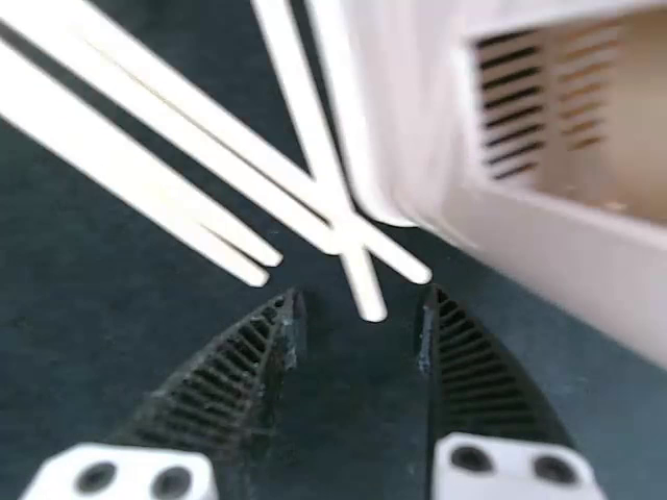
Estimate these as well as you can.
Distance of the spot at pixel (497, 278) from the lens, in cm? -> 16.9
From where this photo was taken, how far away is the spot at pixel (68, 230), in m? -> 0.114
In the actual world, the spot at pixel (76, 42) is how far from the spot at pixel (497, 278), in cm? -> 14.4
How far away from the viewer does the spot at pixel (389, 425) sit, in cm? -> 17.1
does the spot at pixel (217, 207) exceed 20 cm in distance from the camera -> Nope
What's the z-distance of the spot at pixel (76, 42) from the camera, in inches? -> 4.1
